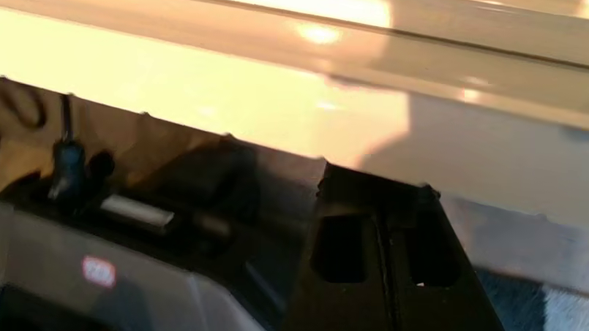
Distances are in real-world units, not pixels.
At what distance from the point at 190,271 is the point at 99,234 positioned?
9.4cm

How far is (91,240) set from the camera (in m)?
0.419

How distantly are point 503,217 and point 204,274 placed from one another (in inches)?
13.05

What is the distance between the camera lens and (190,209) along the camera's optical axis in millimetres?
467

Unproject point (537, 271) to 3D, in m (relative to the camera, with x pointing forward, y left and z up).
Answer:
(0.518, -0.275, -0.120)

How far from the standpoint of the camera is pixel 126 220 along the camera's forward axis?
0.439 meters

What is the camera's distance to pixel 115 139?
679 mm

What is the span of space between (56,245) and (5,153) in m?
0.426

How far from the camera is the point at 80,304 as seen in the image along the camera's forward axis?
1.493 ft

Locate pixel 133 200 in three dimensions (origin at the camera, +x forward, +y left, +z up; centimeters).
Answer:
(46.8, 15.5, -3.4)

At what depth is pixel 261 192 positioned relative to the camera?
620 millimetres

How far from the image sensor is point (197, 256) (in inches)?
15.94

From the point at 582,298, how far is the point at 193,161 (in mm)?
476

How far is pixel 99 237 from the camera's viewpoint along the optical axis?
0.417 meters

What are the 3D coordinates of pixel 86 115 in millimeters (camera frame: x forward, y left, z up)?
(682, 292, 70)

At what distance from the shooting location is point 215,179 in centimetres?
55.1
